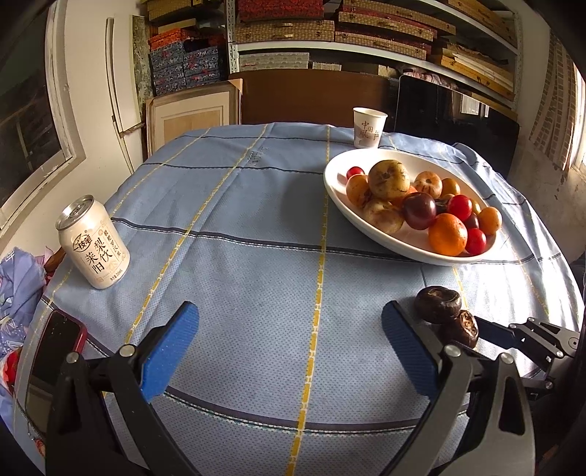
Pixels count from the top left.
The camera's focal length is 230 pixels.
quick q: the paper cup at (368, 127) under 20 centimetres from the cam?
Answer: No
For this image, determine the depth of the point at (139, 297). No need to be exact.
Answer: Close to 18 centimetres.
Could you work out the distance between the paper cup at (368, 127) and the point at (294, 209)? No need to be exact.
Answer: roughly 27 centimetres
